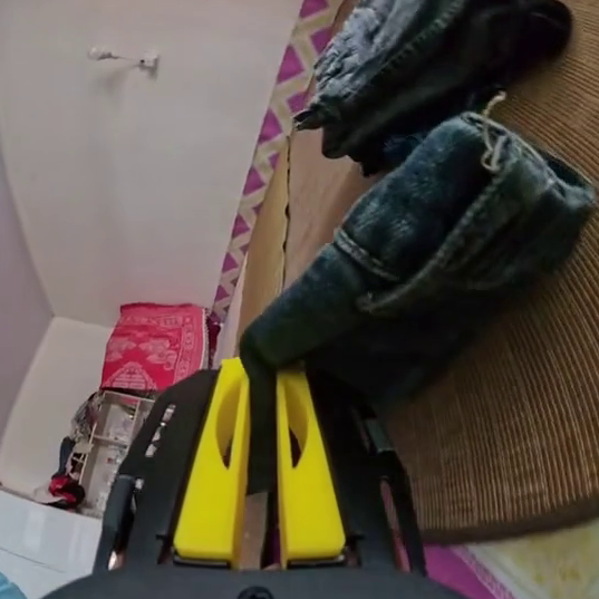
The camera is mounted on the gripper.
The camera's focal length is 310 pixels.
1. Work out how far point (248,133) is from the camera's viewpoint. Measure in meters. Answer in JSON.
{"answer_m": 1.825}
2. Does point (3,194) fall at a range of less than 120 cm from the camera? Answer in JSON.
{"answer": false}
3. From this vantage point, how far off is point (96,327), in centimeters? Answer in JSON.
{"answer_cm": 310.7}
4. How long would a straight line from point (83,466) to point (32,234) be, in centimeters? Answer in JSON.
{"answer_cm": 215.2}
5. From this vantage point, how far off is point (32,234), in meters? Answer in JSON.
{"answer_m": 2.181}
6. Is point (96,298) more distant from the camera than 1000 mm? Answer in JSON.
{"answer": true}
